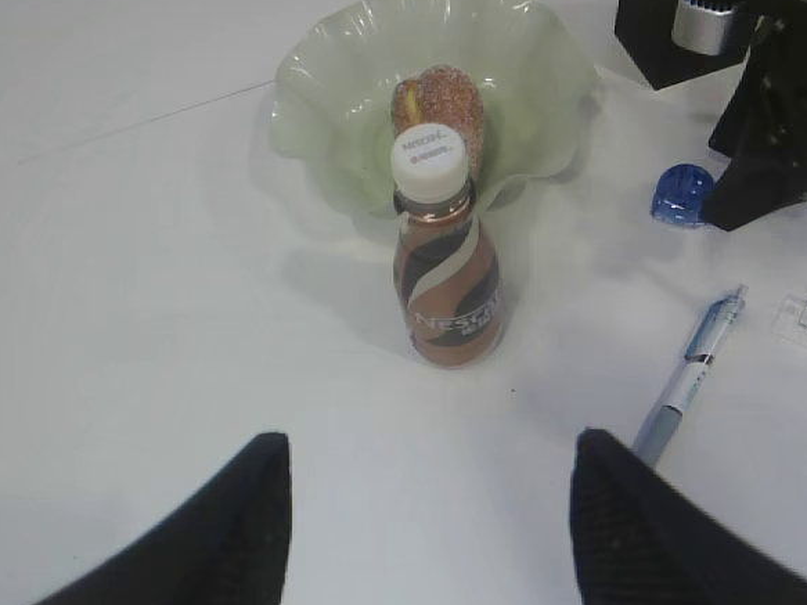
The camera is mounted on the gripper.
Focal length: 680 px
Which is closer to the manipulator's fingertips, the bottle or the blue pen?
bottle
